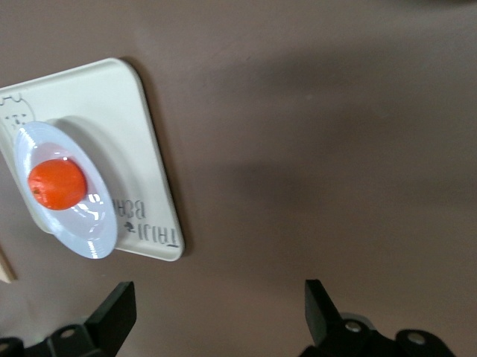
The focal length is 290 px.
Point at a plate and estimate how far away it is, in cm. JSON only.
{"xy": [85, 227], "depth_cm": 46.3}
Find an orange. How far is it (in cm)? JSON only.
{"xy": [57, 181], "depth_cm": 39.9}
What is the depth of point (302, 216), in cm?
28.5
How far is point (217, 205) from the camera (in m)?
0.33
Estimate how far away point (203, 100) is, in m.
0.29
